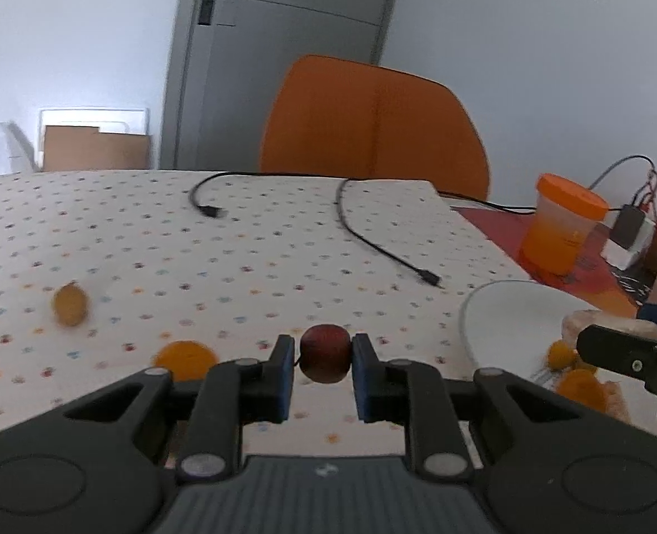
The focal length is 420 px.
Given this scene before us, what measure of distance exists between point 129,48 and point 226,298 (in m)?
1.434

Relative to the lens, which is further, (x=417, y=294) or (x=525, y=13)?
(x=525, y=13)

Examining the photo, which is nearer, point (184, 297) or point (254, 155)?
point (184, 297)

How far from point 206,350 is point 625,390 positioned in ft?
1.055

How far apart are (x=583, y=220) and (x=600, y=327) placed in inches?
13.30

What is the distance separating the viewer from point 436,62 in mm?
1290

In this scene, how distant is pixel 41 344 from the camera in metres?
0.209

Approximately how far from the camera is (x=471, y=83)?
1146 millimetres

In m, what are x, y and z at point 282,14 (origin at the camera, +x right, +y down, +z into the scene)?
(-0.175, -0.967, 1.370)

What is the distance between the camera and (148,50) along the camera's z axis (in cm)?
128.6

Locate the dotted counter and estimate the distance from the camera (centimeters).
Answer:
[219, 253], 33.8 centimeters

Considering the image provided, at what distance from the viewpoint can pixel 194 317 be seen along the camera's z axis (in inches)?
10.55

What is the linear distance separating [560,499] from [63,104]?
1728 mm

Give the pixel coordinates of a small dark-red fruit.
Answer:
(325, 354)

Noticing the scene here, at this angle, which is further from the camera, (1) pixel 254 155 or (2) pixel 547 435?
(1) pixel 254 155

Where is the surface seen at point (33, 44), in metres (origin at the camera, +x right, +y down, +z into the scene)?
(-1.103, -0.810, 1.078)

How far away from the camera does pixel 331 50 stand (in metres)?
1.523

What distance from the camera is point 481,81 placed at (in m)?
1.106

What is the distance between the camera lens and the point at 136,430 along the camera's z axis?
6.8 cm
